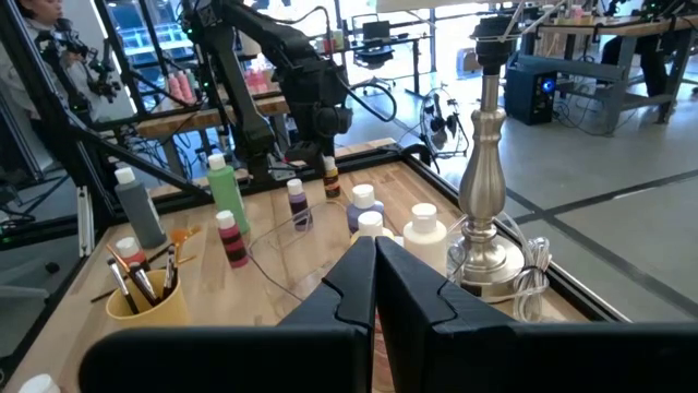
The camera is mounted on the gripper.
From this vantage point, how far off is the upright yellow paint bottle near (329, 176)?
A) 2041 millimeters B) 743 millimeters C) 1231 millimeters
B) 743 millimeters
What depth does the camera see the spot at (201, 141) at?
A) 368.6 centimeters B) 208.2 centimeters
B) 208.2 centimeters
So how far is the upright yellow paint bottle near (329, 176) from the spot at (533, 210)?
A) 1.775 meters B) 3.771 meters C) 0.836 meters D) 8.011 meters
A) 1.775 meters
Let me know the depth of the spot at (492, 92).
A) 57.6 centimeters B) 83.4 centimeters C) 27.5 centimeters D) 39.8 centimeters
D) 39.8 centimeters
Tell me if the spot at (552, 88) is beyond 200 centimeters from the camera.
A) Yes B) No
A) Yes
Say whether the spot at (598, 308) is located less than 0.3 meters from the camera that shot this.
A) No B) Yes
A) No
